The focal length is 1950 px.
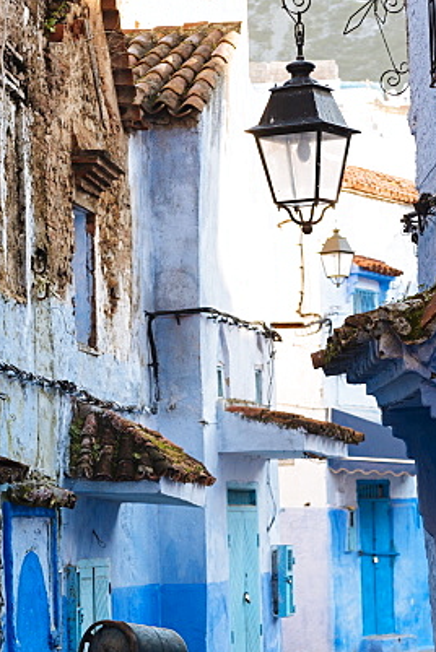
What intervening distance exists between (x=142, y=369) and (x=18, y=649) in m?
4.96

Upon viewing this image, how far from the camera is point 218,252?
19.2 metres

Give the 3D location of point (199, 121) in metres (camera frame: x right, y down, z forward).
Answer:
(-0.18, -1.91, 18.28)

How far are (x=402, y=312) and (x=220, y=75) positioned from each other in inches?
454

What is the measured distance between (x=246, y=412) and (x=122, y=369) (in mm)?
2152

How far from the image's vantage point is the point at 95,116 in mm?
16310

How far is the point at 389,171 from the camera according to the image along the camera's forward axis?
131 feet

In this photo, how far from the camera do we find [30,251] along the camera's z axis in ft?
45.5

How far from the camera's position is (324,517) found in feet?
112

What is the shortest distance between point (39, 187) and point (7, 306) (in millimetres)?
1538

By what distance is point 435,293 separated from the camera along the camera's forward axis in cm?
800

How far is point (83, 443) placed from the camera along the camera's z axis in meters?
14.9

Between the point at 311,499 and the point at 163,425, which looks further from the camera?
the point at 311,499

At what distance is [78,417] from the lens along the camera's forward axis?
1510cm

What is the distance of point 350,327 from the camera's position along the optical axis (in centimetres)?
865

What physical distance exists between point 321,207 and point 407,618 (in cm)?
2578

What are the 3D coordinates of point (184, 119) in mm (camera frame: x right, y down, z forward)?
(-309, -1906, 18127)

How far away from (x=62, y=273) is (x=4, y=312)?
1.88 m

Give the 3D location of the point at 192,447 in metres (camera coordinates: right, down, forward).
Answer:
(-0.24, 1.14, 18.20)
